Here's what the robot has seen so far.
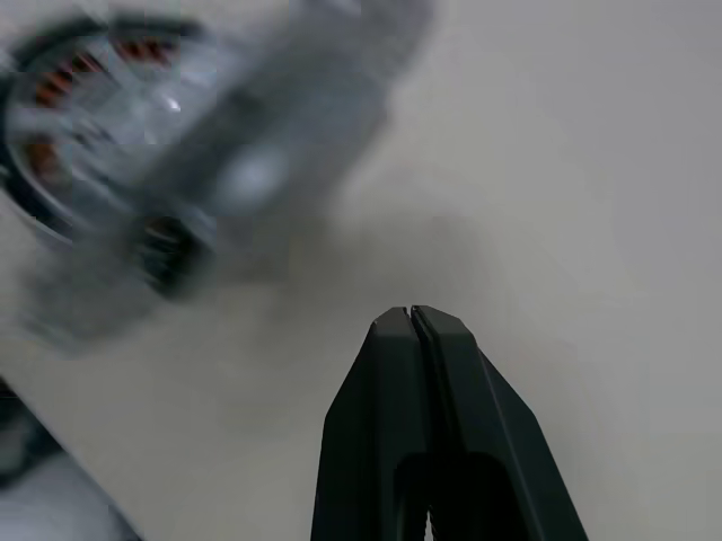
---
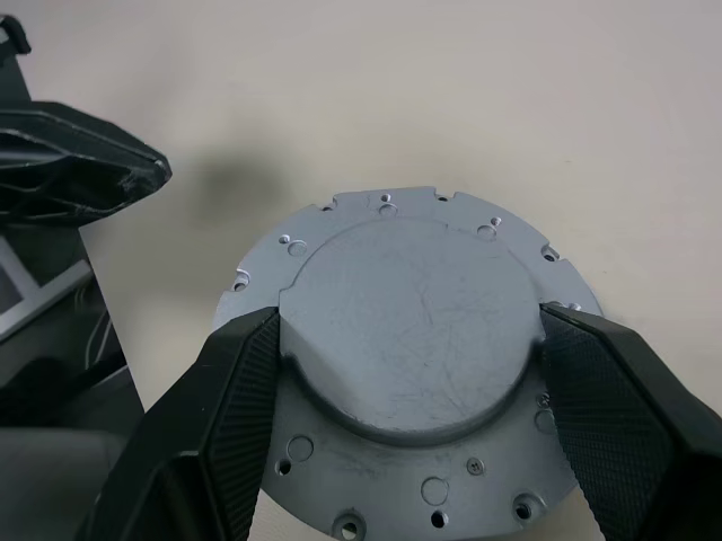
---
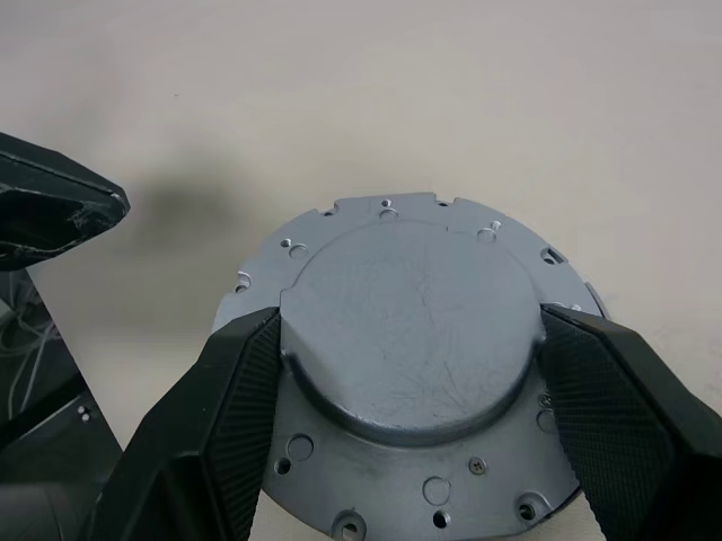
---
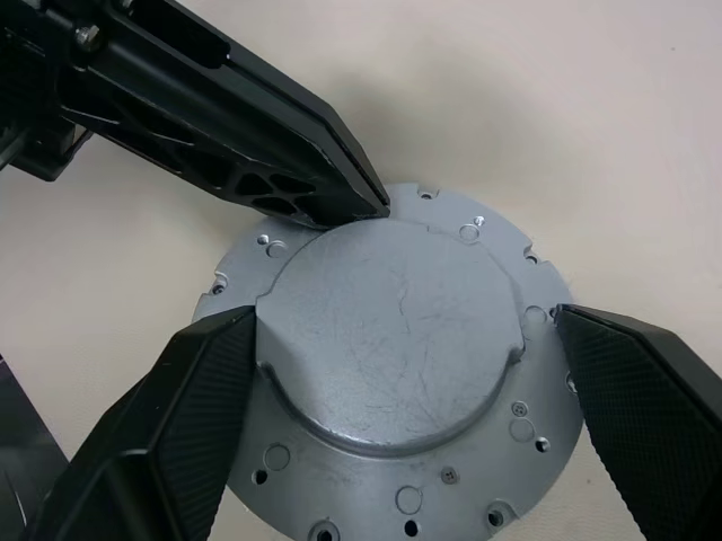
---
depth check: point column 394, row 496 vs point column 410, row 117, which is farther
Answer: Point column 410, row 117
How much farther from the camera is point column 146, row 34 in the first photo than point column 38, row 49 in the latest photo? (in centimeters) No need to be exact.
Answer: 7 centimetres
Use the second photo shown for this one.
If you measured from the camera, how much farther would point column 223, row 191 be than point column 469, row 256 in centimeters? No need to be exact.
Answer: About 9 centimetres
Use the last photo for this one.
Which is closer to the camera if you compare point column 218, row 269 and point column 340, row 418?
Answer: Point column 340, row 418
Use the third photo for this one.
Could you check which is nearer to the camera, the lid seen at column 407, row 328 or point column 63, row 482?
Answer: The lid seen at column 407, row 328
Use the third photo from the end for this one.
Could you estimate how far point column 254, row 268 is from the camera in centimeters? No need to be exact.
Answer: About 11 centimetres
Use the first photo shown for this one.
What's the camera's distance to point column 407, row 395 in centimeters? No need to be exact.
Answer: About 6 centimetres
